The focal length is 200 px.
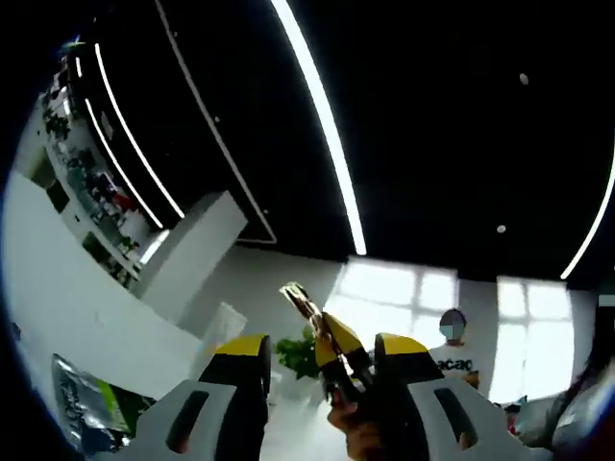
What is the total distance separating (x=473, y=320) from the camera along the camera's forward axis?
6.192ft

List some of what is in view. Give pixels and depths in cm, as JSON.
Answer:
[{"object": "potted plant", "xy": [301, 353], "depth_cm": 89.6}]

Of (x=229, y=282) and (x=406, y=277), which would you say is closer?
(x=406, y=277)

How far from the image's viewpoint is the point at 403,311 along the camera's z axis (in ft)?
7.682

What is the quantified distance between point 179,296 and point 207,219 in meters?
1.164

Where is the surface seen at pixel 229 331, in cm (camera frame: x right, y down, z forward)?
(-12.0, 12.1, 24.2)

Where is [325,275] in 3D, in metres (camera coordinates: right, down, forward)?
(0.123, 0.488, 3.069)

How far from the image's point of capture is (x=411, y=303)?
2372 mm

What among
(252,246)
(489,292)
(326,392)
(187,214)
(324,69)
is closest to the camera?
(326,392)

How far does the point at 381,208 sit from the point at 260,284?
7.270 ft

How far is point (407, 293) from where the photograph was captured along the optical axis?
249.1cm

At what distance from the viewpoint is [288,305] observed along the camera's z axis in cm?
284.2

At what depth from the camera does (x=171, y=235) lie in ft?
8.162

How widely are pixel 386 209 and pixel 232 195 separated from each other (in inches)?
92.71

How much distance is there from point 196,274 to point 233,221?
104.2cm

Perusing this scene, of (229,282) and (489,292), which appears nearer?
(489,292)

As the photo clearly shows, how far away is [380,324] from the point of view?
7.610ft

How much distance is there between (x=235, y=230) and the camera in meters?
3.114
